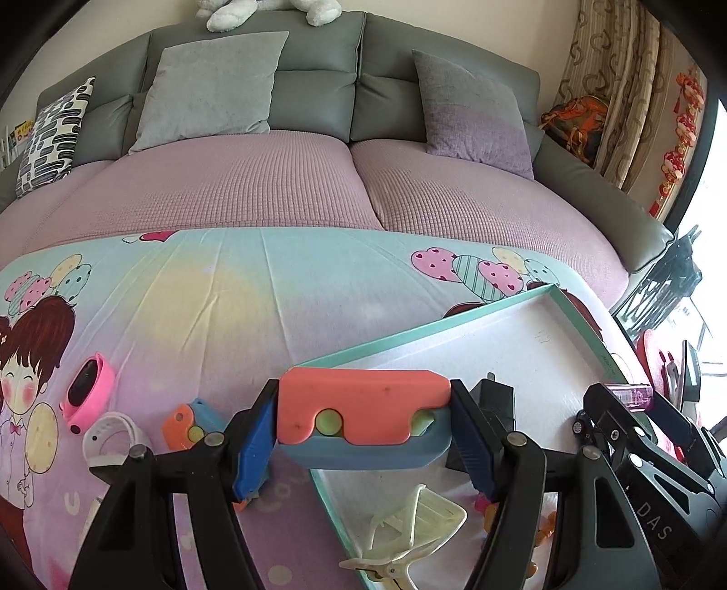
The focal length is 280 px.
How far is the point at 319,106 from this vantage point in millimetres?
647

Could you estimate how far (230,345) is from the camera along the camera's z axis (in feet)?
0.626

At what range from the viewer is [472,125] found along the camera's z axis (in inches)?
23.89

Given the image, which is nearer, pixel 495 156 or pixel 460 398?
pixel 460 398

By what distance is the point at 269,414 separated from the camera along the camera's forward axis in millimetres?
92

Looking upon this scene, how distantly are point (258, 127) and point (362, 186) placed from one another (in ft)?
1.147

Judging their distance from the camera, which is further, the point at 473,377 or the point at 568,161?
the point at 568,161

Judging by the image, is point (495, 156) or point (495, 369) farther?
point (495, 156)

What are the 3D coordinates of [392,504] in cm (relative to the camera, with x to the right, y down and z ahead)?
(1.8, 11.3, 13.6)

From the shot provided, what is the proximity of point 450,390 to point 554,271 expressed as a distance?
0.355 meters

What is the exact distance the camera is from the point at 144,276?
0.214m

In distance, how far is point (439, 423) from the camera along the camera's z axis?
0.334 feet

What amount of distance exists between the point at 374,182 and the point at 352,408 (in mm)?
504

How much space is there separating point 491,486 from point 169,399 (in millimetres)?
194

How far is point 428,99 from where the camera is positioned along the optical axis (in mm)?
601

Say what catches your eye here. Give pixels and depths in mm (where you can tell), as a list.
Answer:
- white band (116, 438)
- smaller orange-and-blue block toy (193, 420): 134 mm
- pink plastic watch (87, 393)
- cartoon-printed pastel cloth (227, 295): 219 mm
- pale yellow plastic clip (409, 536): 86 mm

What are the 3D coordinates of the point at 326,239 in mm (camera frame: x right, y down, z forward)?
(-39, -79, 294)

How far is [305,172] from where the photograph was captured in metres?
0.429
